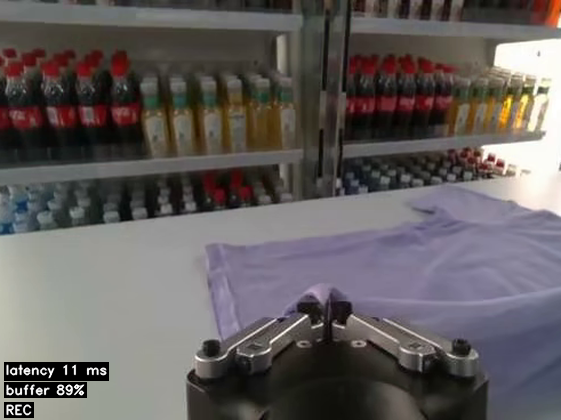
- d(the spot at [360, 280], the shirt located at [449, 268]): 11.0 centimeters.
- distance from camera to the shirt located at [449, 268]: 43.2 centimeters.
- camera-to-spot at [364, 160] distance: 142.8 centimeters.
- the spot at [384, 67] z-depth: 116.1 centimeters.
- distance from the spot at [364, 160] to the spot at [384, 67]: 37.0 centimeters.
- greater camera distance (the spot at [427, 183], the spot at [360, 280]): The spot at [427, 183].
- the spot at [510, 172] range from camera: 143.0 centimeters.
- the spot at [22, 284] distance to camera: 40.7 centimeters.
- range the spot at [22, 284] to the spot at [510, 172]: 157.5 centimeters.
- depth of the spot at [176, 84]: 98.5 centimeters.
